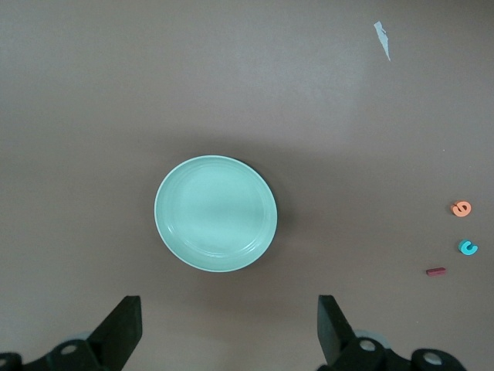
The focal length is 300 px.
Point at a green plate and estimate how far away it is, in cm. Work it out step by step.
Location: (217, 216)
Endpoints: (154, 213), (276, 213)
Span in the image = 276 − 154 = 122 px
True span ≈ 19.5 cm
Depth = focal length × true span / span in the image = 300 × 19.5 / 122 = 48.0 cm
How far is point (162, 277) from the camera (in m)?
0.539
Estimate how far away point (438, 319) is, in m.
0.522
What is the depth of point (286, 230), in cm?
49.8
